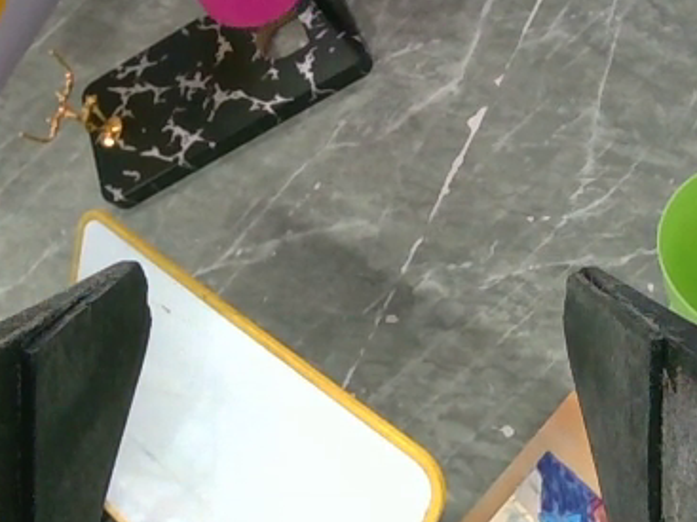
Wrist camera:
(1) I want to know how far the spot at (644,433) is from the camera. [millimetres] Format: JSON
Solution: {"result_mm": 108}
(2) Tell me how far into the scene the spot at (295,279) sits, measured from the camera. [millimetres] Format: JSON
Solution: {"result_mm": 581}
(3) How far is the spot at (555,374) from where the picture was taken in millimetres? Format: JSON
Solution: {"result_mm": 486}
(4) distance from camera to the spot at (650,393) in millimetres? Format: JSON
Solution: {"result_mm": 106}
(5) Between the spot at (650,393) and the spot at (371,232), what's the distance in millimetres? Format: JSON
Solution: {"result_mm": 464}
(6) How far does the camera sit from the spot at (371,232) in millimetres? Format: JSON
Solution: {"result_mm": 567}
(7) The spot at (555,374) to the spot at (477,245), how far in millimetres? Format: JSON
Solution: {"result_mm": 105}
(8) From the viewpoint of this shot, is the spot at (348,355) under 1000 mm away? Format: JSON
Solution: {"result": true}
